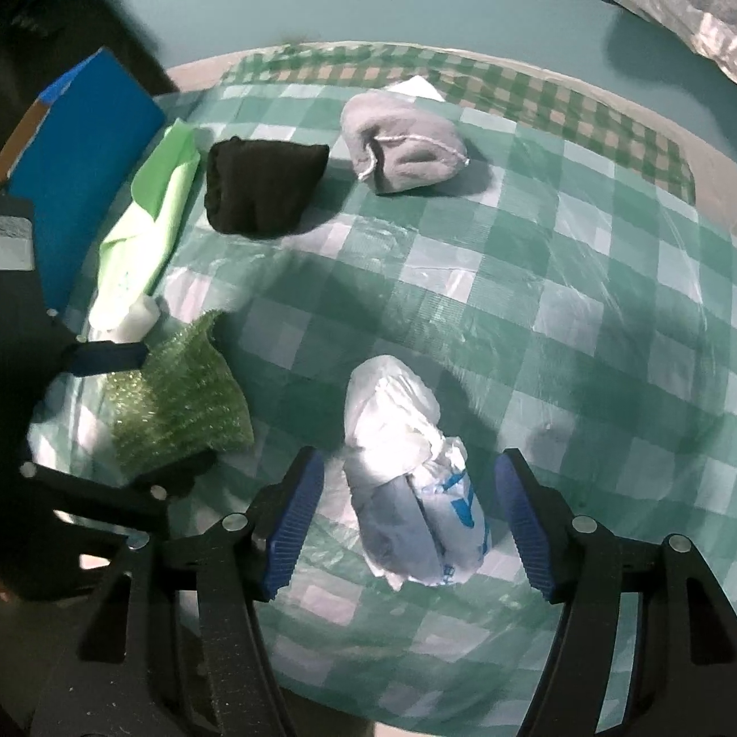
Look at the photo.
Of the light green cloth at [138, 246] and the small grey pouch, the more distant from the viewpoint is the light green cloth.
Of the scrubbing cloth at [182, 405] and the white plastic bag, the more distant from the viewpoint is the scrubbing cloth.
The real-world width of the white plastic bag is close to 1.7 inches.
